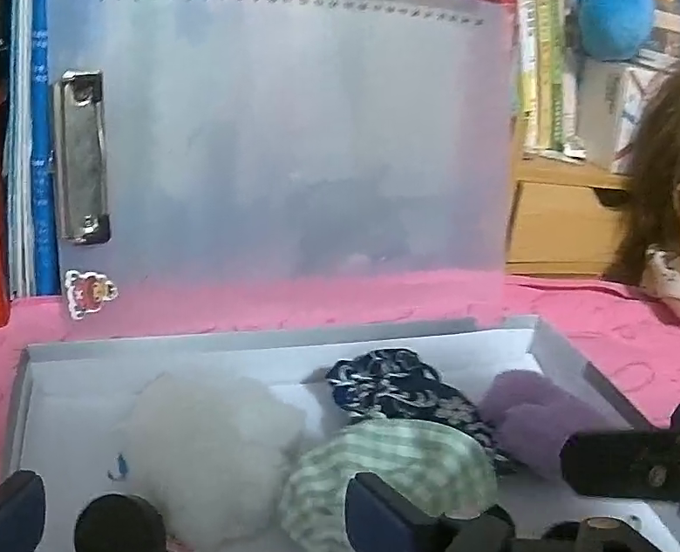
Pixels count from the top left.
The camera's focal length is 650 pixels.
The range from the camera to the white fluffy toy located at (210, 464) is twenty-three centimetres.
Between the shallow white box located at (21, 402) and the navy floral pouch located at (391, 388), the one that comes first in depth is the shallow white box.
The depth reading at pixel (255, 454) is twenty-four centimetres.
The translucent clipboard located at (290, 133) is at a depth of forty-one centimetres.
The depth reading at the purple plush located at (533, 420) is twenty-nine centimetres.
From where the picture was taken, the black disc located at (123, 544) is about twenty-one centimetres away.
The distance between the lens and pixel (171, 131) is thirty-seven centimetres.
